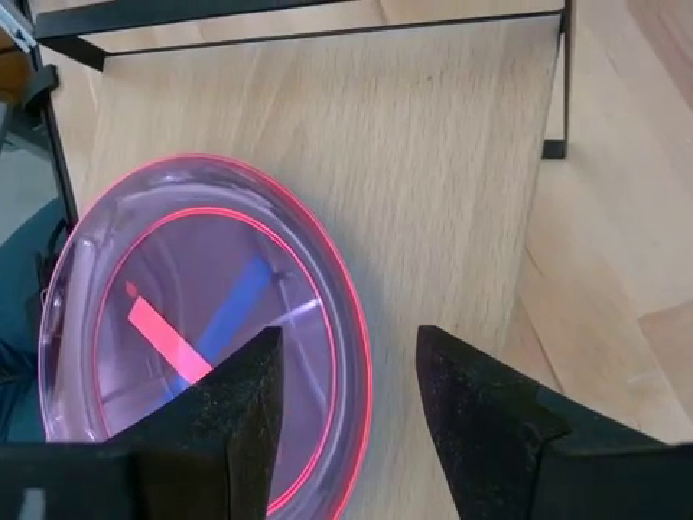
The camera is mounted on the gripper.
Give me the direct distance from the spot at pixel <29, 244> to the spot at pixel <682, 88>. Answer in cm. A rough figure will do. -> 73 cm
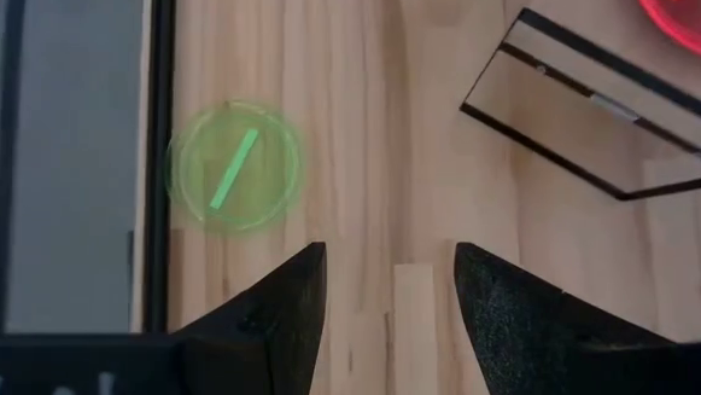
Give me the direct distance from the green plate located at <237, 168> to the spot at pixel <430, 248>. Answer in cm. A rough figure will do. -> 23 cm
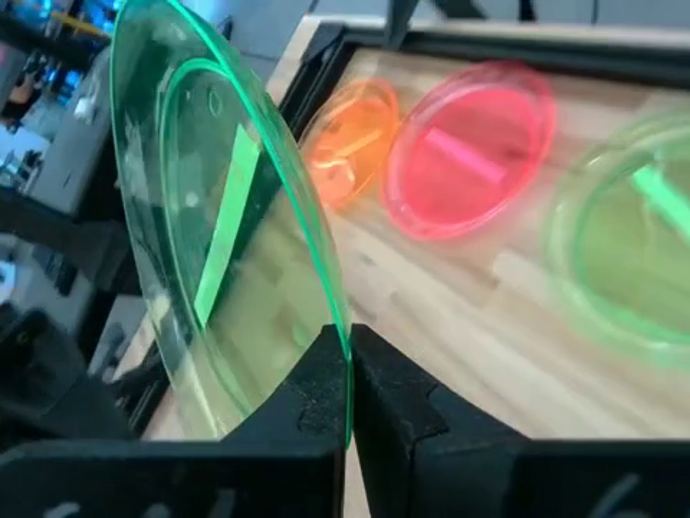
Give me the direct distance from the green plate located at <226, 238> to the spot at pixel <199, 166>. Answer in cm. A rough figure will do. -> 3 cm
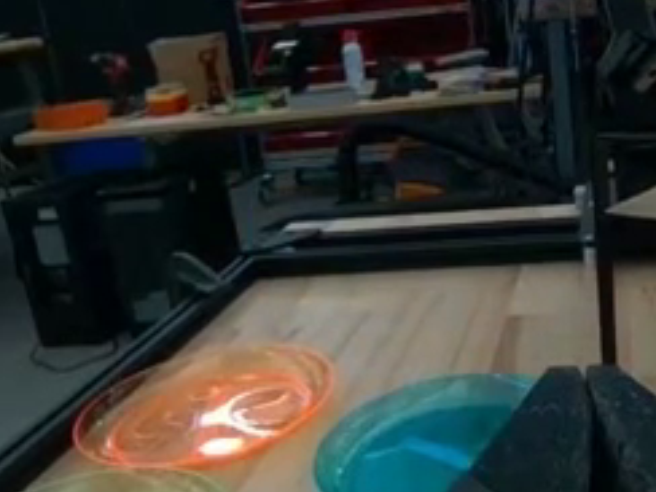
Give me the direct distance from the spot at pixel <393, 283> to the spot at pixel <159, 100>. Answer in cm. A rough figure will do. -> 274 cm
